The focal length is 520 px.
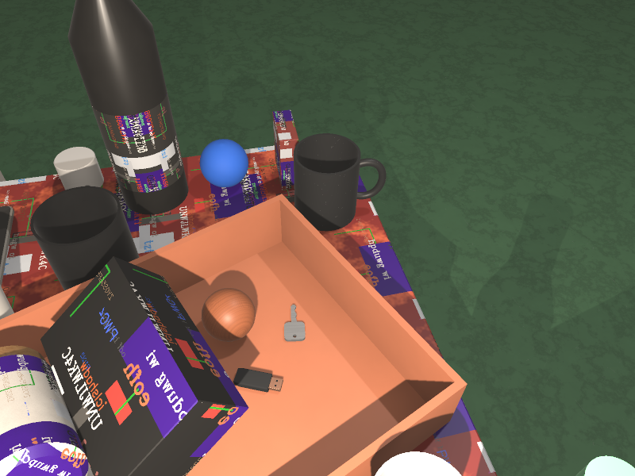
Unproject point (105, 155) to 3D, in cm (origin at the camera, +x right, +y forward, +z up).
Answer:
(-83.9, 206.4, 32.6)

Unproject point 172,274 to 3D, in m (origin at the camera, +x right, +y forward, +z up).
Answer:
(-0.162, 0.583, -0.041)

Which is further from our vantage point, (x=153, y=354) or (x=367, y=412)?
(x=367, y=412)

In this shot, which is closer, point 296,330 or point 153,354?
point 153,354

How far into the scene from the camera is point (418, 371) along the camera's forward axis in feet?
1.650

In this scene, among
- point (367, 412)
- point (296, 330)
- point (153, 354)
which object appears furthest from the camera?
point (296, 330)

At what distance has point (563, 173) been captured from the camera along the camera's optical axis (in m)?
2.030

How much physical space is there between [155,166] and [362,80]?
2.002 meters

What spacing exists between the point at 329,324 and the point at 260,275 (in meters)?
0.107

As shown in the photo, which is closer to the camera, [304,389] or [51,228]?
[304,389]

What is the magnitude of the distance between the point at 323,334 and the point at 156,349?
0.221 metres

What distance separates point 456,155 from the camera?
210.0cm

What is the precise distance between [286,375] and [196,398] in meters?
0.188

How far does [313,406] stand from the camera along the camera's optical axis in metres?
0.513

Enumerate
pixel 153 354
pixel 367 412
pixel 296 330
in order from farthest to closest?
1. pixel 296 330
2. pixel 367 412
3. pixel 153 354

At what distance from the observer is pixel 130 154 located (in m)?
0.625

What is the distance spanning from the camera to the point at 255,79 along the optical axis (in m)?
2.480

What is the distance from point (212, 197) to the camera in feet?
2.375

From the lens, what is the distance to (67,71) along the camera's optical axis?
98.82 inches

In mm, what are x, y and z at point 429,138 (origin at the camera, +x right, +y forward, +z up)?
(470, 2176, 417)

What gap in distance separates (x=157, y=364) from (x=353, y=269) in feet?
0.750

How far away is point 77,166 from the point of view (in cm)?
69.6

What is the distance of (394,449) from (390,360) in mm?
116
